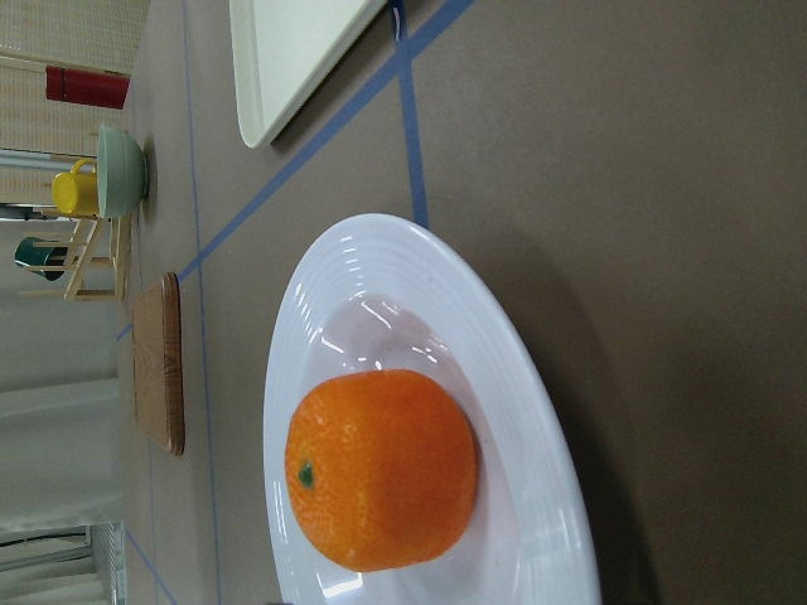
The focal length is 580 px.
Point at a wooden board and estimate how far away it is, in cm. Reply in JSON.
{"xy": [155, 315], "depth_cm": 74.1}
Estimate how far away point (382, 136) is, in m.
0.269
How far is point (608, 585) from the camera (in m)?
0.167
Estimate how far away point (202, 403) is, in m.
0.597
